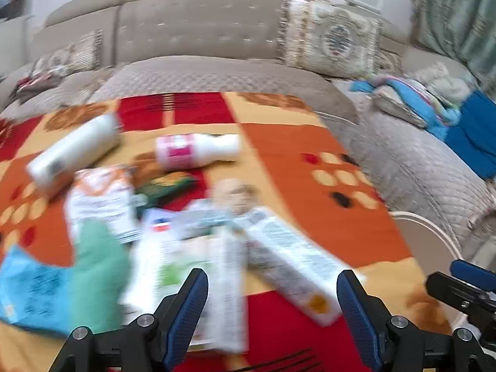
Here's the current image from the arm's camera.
1. Quick check: the pink-labelled bottle wider than 3.1 cm?
yes
2. Let me check the distance from the green fluffy cloth at x=102, y=261 to the pink-labelled bottle at x=185, y=151. Roughly is fine.
18 cm
